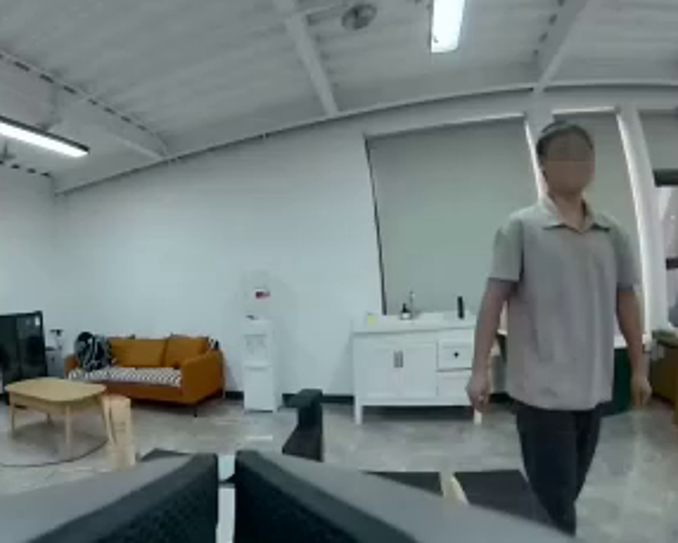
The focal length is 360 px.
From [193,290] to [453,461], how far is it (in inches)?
113.66

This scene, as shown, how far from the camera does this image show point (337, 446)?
239.6 centimetres

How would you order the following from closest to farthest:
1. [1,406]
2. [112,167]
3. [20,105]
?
[20,105], [1,406], [112,167]

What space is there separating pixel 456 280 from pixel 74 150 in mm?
3679

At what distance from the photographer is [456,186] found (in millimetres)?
3384

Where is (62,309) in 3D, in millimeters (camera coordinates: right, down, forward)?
(-3676, 514, 3853)

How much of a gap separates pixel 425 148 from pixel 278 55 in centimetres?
160.8

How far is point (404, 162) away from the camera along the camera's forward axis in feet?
11.316

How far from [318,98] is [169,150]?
66.76 inches

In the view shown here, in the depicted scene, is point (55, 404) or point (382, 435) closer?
point (55, 404)

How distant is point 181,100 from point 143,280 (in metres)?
2.076

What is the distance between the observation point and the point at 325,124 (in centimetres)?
349.8

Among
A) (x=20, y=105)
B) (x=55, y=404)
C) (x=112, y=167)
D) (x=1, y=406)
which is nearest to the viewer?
(x=55, y=404)

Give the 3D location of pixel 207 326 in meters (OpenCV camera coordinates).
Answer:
(-1.364, 0.583, 3.567)

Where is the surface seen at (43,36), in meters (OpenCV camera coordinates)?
(-1.769, -1.590, 1.548)

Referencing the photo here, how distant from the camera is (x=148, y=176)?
3.743 meters

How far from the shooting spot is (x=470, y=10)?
228.0cm

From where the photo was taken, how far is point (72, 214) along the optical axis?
387.8 centimetres

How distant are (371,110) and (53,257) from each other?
4.402 metres

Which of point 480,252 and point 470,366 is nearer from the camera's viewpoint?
point 470,366

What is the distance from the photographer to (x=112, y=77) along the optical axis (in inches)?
87.25

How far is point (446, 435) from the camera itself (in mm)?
2544

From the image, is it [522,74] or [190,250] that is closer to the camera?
[522,74]
